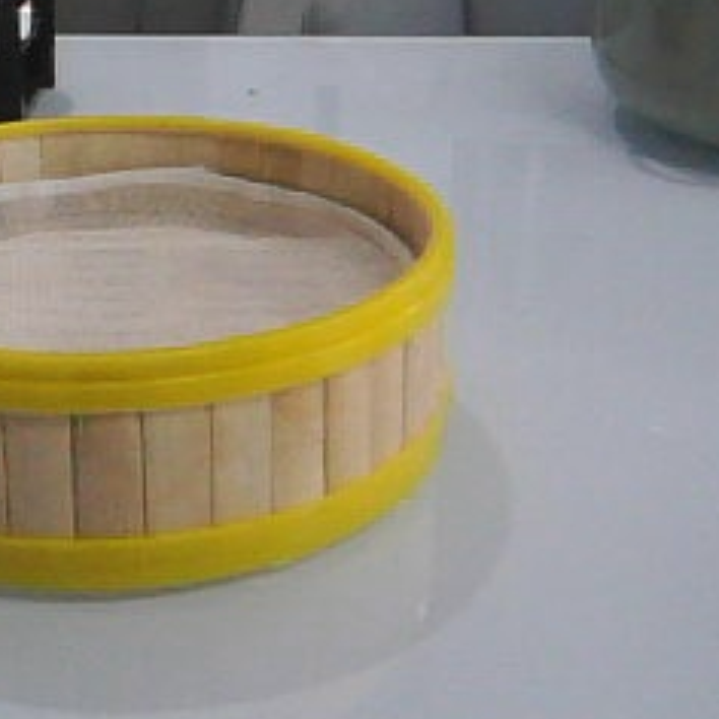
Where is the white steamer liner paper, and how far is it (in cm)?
(92, 260), 54.6 cm
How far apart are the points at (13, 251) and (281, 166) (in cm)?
10.4
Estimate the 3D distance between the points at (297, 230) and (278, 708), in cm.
22.9
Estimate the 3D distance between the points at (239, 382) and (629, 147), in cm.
43.3
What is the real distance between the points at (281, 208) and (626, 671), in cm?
23.9
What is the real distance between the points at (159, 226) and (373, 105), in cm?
29.4
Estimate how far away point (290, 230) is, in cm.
55.5
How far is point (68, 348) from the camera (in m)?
0.48
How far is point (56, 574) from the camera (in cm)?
39.7
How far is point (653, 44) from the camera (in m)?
0.71
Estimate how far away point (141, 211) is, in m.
0.58
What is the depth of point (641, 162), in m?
0.74
